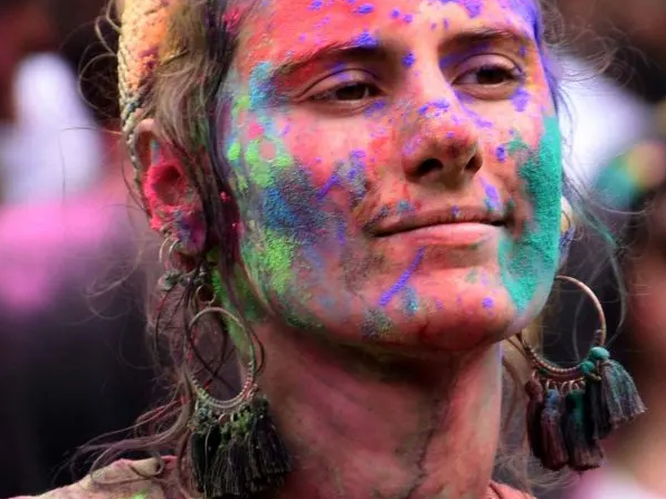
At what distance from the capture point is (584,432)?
248 inches

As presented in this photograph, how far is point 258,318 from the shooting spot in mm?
6232

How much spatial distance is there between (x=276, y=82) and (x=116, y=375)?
3.41 meters

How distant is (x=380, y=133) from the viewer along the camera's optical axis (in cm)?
589

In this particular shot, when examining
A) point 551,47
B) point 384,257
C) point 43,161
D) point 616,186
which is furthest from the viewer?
point 43,161

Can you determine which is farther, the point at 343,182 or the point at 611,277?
the point at 611,277

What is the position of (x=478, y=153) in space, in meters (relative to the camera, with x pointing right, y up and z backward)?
(0.18, 0.12, -5.90)

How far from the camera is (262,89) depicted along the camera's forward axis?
6082mm

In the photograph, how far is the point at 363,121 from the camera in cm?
593

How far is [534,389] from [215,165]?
1.79ft

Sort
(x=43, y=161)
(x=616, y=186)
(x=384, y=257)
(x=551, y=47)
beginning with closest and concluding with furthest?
(x=384, y=257) < (x=551, y=47) < (x=616, y=186) < (x=43, y=161)

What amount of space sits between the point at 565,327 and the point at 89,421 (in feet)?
3.72

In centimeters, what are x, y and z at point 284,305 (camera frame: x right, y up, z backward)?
(-6, -7, -599)

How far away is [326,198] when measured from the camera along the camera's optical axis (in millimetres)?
5887

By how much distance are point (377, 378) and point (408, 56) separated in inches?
16.4

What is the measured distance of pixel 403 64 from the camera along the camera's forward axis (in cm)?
599

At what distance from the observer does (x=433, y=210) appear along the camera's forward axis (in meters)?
5.81

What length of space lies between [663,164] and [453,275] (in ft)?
21.4

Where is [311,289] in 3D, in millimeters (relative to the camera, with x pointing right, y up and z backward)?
(-27, -51, -5915)

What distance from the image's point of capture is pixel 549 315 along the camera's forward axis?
737cm

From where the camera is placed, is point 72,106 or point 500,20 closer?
point 500,20

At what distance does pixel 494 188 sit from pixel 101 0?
14.1ft

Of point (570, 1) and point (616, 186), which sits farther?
point (570, 1)
